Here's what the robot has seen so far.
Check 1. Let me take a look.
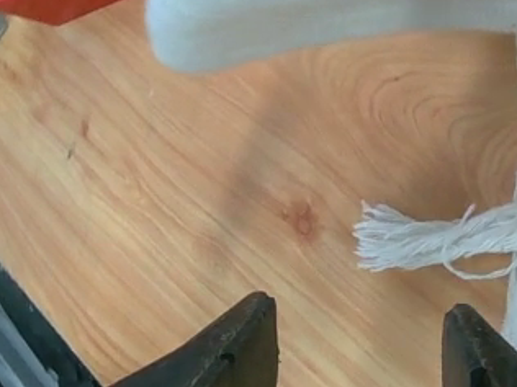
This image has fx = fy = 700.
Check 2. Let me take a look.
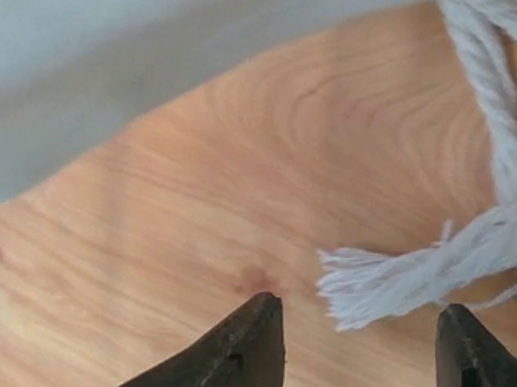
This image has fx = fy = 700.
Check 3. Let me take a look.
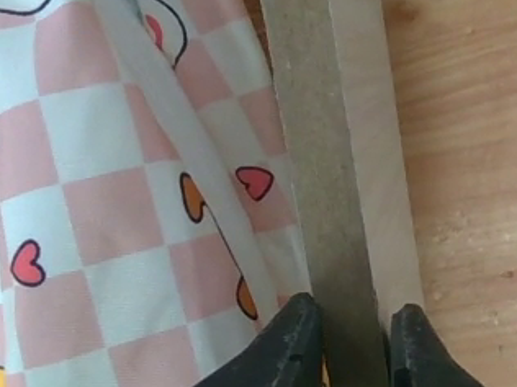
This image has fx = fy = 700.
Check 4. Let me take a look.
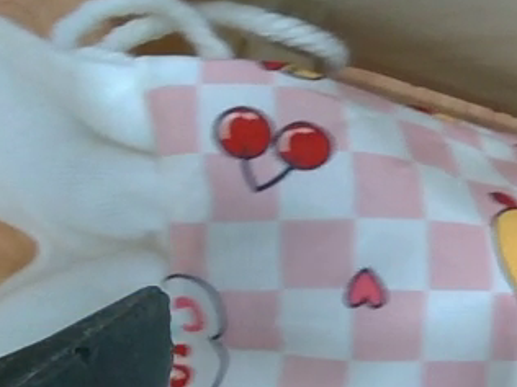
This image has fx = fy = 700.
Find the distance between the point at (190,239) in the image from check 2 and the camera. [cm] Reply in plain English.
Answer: It's 21.0 centimeters away.
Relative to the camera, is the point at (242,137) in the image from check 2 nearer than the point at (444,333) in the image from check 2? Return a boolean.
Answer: False
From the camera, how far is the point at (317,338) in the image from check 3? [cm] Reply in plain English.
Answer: Approximately 13.5 centimeters.
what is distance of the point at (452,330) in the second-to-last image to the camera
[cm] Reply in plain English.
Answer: That's 28.1 centimeters.
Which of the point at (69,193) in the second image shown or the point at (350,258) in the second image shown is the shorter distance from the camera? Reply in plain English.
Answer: The closer one is the point at (350,258) in the second image shown.
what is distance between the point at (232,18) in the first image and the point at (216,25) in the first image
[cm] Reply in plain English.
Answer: Just about 0.4 centimeters.
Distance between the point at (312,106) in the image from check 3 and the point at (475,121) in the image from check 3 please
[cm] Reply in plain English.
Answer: About 15.1 centimeters apart.
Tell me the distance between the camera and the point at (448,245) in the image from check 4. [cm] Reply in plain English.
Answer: Close to 15.5 centimeters.
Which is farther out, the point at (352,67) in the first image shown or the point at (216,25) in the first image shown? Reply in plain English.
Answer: The point at (352,67) in the first image shown is more distant.
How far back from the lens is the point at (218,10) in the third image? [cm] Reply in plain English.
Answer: About 17.8 centimeters from the camera.
